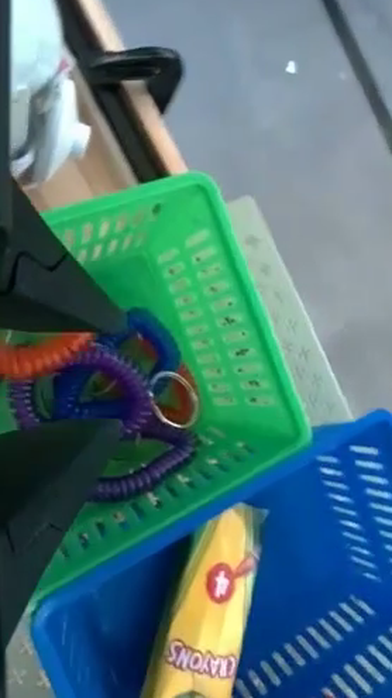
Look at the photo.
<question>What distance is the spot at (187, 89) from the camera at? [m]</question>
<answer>Roughly 1.347 m.</answer>
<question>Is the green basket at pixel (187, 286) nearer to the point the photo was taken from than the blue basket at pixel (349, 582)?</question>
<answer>Yes.</answer>
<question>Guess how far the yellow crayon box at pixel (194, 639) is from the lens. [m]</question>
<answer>Roughly 0.183 m.</answer>
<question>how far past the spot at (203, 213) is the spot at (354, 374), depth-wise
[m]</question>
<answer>Roughly 1.325 m.</answer>
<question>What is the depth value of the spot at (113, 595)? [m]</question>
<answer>Roughly 0.197 m.</answer>
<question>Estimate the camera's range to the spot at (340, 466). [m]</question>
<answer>Roughly 0.217 m.</answer>
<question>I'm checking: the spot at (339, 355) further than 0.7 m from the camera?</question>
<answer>Yes.</answer>
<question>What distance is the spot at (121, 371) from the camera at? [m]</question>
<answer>Roughly 0.172 m.</answer>
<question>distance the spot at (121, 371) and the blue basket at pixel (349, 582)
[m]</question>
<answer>Roughly 0.165 m.</answer>
